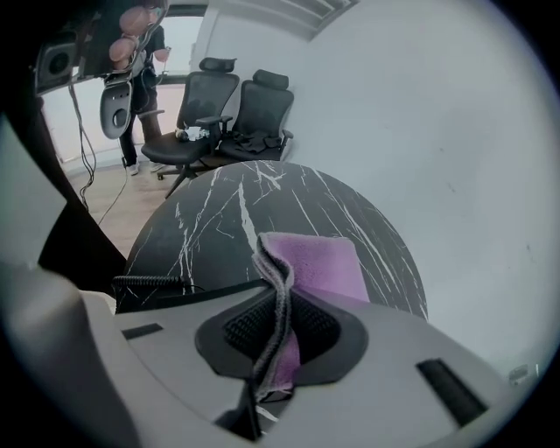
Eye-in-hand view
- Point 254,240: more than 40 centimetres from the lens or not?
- no
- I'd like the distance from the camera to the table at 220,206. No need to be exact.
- 25 centimetres
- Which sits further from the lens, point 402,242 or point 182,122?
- point 182,122
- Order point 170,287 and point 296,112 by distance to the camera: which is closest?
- point 170,287
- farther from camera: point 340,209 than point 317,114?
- no
